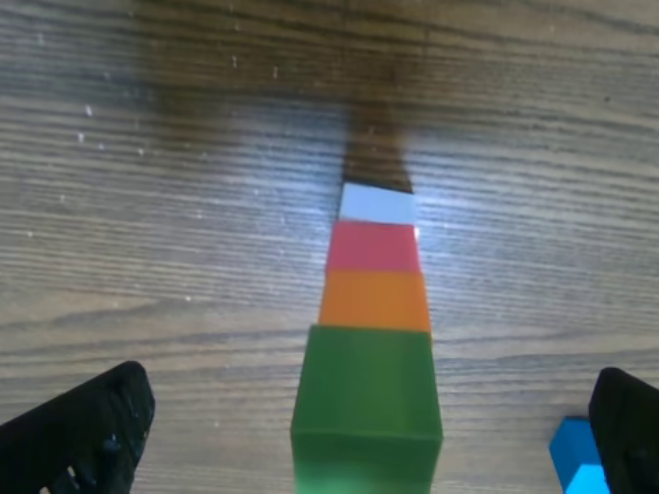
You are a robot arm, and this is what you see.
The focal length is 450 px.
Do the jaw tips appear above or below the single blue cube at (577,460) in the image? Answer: In the image, the jaw tips are above the single blue cube at (577,460).
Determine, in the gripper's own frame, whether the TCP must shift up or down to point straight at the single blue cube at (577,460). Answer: Go down.
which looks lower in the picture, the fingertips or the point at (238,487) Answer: In the picture, the point at (238,487) appears lower than the fingertips.
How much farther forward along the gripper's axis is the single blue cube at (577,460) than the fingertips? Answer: Close to 67 mm.
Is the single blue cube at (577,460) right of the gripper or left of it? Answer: I'd say right.
